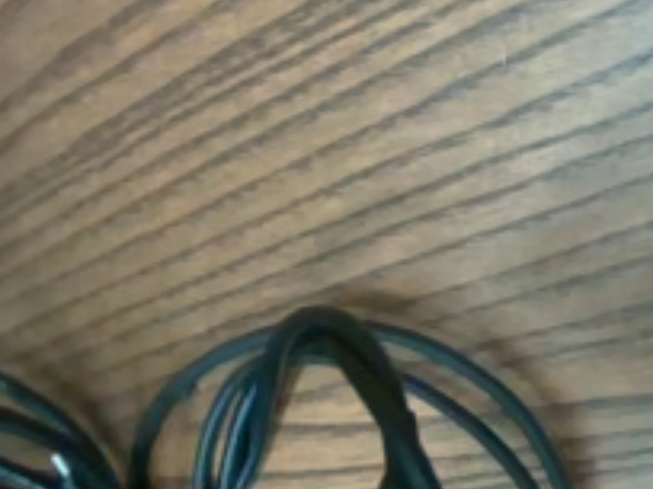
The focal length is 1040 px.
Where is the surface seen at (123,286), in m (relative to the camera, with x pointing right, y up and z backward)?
(-0.051, -0.011, -0.278)

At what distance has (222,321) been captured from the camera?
0.264 metres

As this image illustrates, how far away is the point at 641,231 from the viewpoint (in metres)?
0.207

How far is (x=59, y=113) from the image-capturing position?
280 millimetres

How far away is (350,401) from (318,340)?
0.058 feet

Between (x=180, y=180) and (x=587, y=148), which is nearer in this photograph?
(x=587, y=148)

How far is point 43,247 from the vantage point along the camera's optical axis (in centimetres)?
29.0

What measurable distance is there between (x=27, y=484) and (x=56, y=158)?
8.7cm

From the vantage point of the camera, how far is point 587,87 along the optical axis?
0.209 meters

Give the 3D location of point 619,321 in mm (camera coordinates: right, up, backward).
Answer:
(62, -16, -212)

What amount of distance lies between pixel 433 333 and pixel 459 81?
5.6cm

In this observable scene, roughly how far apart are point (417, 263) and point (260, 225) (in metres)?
0.042

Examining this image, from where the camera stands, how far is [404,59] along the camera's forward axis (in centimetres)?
22.9

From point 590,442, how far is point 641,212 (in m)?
0.052

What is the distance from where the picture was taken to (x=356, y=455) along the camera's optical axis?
0.821ft

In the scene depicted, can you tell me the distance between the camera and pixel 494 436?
0.744 feet

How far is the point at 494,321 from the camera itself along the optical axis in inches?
8.93

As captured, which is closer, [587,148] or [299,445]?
[587,148]

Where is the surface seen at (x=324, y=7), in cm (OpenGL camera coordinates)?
(0.1, 5.2, -23.7)

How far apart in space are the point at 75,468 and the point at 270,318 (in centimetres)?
7.1
